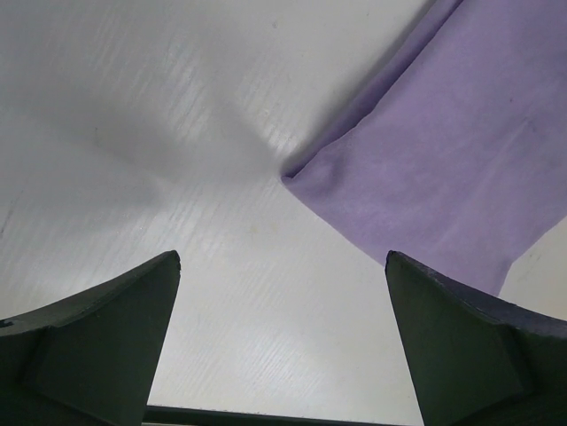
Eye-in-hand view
Q1. I want to know how far the spot at pixel <198, 286> is from the camera.
A1. ~7.7 inches

Q2. I want to know how far the spot at pixel <50, 391> is from the camera.
A2. ~2.7 inches

Q3. I want to know how far the spot at pixel <518, 75> is from the camera.
A3. ~8.7 inches

Q4. I want to know how far the spot at pixel <431, 290> is from the camera.
A4. ~4.0 inches

Q5. I want to know how far the spot at pixel <39, 104> is from the camera.
A5. ~5.2 inches

Q6. I want to know how far the spot at pixel <226, 379> is from the camera.
A6. ~9.3 inches

